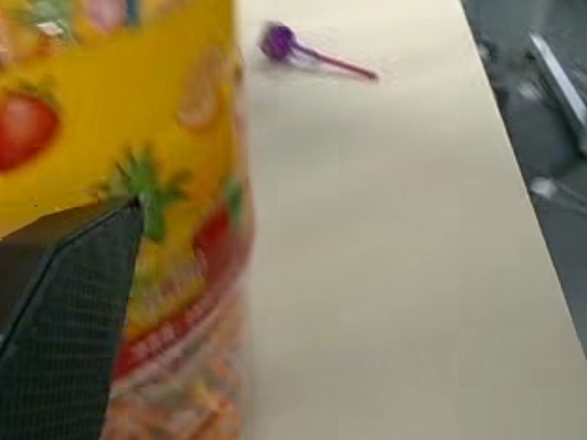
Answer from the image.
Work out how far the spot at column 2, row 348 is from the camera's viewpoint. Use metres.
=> 0.065 metres
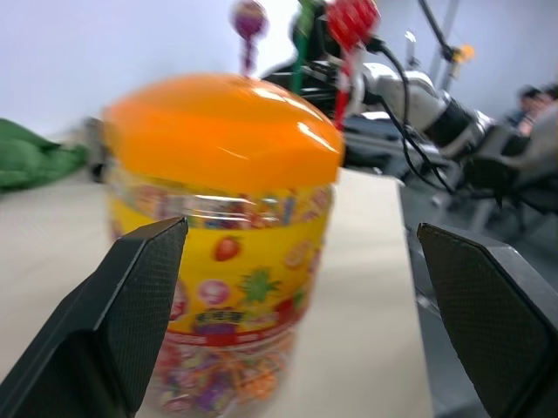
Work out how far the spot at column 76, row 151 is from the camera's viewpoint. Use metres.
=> 0.600 metres
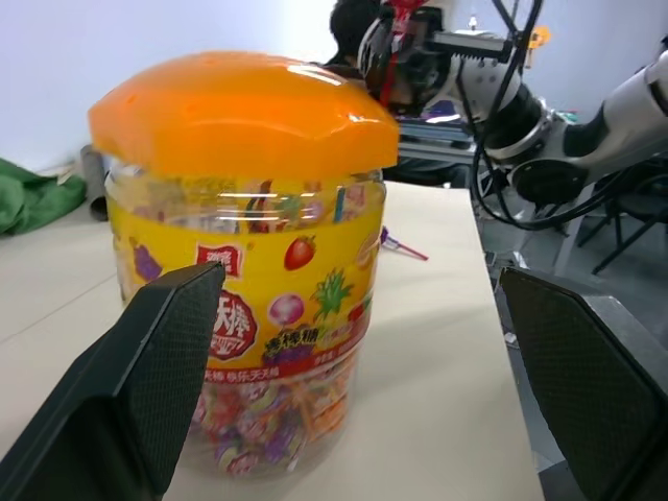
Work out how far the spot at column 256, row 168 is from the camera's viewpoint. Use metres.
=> 0.147 metres
